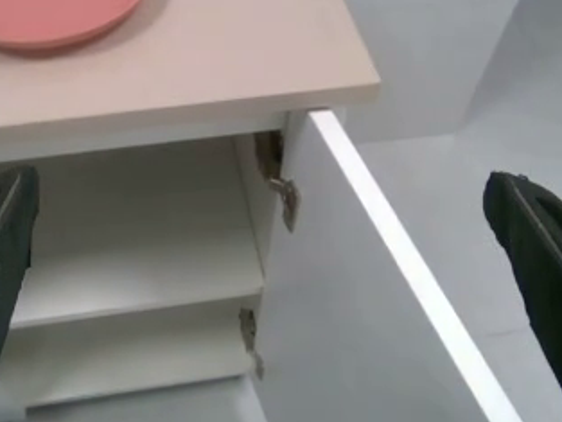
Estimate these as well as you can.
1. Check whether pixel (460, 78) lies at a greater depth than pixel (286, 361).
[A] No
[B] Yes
B
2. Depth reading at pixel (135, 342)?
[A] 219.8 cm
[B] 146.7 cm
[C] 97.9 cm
C
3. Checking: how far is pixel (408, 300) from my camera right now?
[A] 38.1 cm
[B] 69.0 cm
A
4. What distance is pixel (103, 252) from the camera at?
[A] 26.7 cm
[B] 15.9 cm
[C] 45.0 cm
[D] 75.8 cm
D
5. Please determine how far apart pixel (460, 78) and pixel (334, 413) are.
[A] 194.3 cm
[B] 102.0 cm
B
